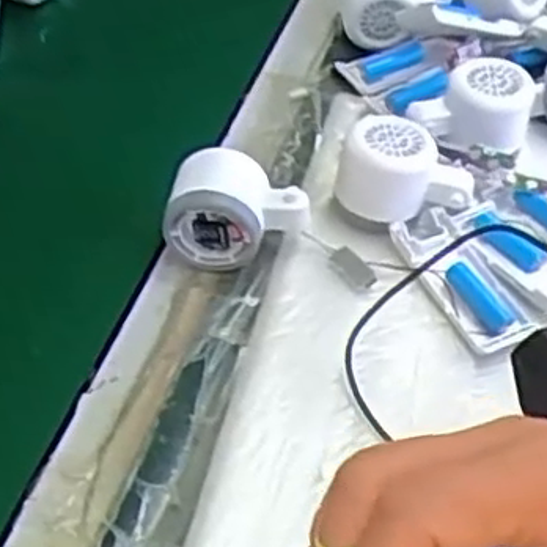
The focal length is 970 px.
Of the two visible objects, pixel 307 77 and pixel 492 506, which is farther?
pixel 307 77

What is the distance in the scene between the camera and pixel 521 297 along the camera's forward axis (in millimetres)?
569

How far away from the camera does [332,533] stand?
0.811 feet

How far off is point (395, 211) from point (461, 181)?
0.149ft

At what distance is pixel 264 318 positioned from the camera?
0.562 meters

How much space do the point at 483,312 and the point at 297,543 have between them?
0.604 feet

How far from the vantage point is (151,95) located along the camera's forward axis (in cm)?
138.2

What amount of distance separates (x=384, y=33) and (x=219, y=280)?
0.883 ft

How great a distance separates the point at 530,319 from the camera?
56.0 centimetres

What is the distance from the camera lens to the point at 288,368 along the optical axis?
1.772ft

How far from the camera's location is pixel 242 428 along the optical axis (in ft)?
1.680

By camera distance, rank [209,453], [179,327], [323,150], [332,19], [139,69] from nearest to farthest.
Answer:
1. [209,453]
2. [179,327]
3. [323,150]
4. [332,19]
5. [139,69]

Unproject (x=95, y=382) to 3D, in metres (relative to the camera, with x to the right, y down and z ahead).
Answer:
(-0.100, 0.061, 0.537)

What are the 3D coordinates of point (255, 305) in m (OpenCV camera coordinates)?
(-0.011, 0.019, 0.567)

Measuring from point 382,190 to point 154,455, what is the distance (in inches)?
8.27

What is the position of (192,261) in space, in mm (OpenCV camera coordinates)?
(-50, -7, 592)

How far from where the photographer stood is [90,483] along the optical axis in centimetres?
48.9

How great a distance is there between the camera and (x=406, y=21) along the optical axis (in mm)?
726

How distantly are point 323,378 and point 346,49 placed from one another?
322mm

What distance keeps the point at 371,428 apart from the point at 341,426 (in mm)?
17

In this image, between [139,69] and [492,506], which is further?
[139,69]

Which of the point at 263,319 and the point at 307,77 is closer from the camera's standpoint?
the point at 263,319

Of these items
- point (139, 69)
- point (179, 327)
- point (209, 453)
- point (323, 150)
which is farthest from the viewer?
point (139, 69)
